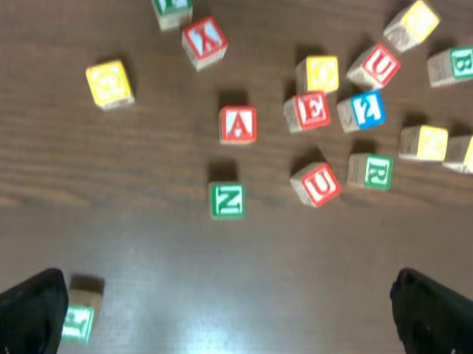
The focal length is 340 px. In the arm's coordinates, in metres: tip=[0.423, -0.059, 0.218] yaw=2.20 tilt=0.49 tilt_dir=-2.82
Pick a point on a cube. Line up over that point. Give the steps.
Cube: pixel (238, 124)
Where the gripper would land: (187, 207)
Gap right in the image ≈ 0.041 m
Gap up in the image ≈ 0.075 m
Image right, in the arm's axes = (cos(yaw), sin(yaw)) = (cos(2.20), sin(2.20)) = (-0.589, 0.808)
Image up, in the arm's axes = (-sin(yaw), cos(yaw)) = (-0.808, -0.589)
Move = gap right * image right + gap up * image up = 0.041 * (-0.589, 0.808) + 0.075 * (-0.808, -0.589) = (-0.085, -0.011) m
Goal = tip + move = (0.423, -0.059) + (-0.085, -0.011) = (0.338, -0.070) m
Length of the move = sqrt((-0.085)^2 + (-0.011)^2) = 0.086 m
Lined up already (within 0.02 m)? 0.086 >= 0.02, so no
